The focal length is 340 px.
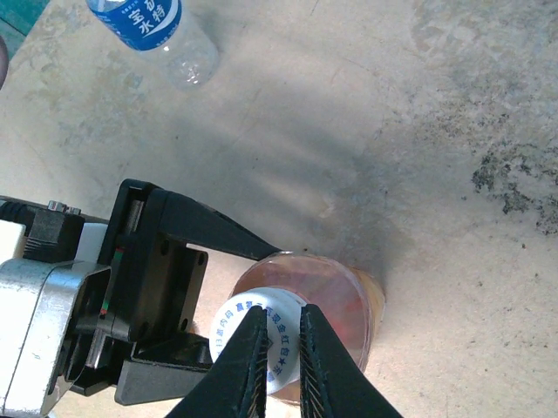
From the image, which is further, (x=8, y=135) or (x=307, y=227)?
(x=8, y=135)

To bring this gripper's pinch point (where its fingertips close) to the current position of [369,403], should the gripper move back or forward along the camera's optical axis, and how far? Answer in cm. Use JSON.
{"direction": "back", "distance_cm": 4.4}

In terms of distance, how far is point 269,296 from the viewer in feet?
0.326

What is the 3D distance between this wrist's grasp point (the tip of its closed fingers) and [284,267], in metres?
0.050

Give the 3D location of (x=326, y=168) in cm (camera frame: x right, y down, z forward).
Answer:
(4.2, -3.4, 30.2)

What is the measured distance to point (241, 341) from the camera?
7.1 centimetres

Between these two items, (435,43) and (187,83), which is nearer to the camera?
(435,43)

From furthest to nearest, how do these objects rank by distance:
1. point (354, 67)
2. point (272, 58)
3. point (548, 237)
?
point (272, 58) → point (354, 67) → point (548, 237)

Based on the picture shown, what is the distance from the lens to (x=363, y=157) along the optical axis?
11.59 inches

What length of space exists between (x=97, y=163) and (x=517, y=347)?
42.3 cm

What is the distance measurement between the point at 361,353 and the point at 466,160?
19.4cm

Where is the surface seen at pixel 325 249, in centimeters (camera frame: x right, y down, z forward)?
(3.9, 3.5, 28.6)

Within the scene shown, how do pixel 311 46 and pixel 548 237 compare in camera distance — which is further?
pixel 311 46

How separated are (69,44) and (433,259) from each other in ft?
1.639

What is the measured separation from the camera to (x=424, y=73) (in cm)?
29.5

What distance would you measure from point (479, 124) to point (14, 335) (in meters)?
0.315

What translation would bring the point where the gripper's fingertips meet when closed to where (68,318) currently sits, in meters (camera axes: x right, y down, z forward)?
(-0.070, 0.004, 0.014)

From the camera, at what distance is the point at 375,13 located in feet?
1.055

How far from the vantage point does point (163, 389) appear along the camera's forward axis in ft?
0.488

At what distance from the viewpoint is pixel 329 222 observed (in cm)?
29.1

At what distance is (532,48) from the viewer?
0.273 metres

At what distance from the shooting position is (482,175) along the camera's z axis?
0.865 ft

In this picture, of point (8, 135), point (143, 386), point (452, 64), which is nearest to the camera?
point (143, 386)

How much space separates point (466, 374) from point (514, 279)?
0.251 feet

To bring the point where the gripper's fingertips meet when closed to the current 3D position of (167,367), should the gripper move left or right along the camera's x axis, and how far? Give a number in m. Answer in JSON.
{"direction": "left", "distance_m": 0.050}

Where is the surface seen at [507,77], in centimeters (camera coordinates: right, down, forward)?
(18.6, -10.6, 27.4)

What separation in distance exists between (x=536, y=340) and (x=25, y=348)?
0.288 metres
